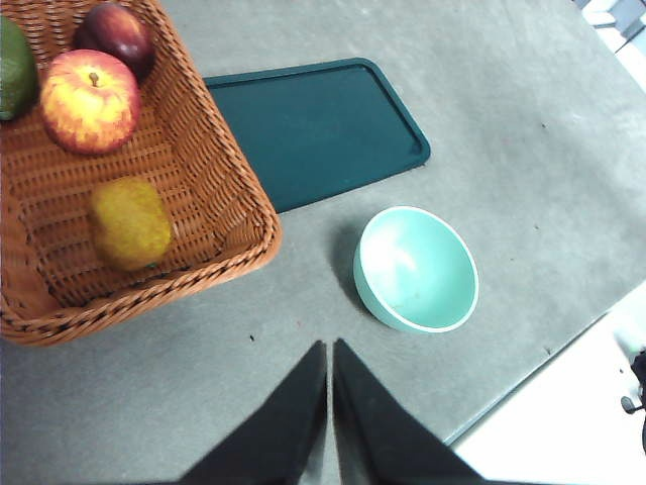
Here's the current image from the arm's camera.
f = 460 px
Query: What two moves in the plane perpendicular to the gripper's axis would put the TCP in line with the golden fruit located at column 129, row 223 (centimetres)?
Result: Left: 14.1 cm; down: 2.9 cm.
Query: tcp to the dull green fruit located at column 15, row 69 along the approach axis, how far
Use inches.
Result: 10.1 in.
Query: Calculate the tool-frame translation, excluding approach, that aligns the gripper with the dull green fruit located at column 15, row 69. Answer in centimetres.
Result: Left: 23.3 cm; up: 7.3 cm.
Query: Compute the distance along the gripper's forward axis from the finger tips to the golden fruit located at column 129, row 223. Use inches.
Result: 7.9 in.
